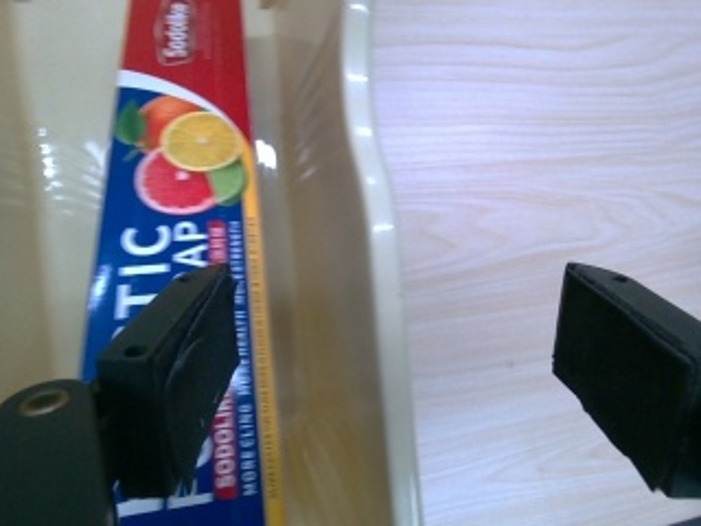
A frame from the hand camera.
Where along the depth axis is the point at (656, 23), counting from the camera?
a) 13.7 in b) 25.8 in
a
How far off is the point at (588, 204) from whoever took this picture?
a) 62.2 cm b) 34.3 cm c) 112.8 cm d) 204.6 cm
b
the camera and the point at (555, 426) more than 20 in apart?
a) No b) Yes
a
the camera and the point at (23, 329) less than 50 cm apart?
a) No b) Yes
b
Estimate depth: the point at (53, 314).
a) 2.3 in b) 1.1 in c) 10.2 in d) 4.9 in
c
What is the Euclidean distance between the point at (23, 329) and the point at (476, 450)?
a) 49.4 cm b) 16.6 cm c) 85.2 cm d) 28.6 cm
d
